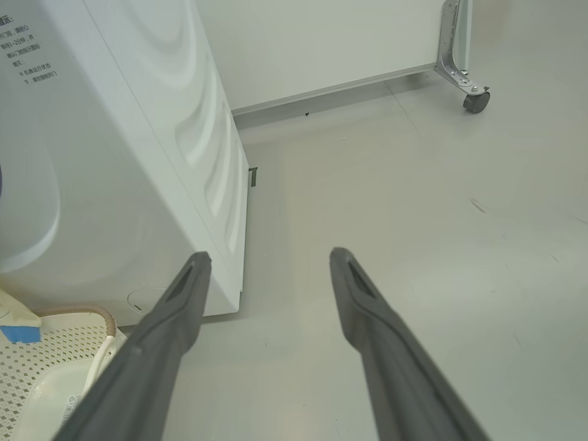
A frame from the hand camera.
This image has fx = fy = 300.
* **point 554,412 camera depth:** 35.5 cm
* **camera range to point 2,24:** 18.3 cm
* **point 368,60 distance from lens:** 83.5 cm
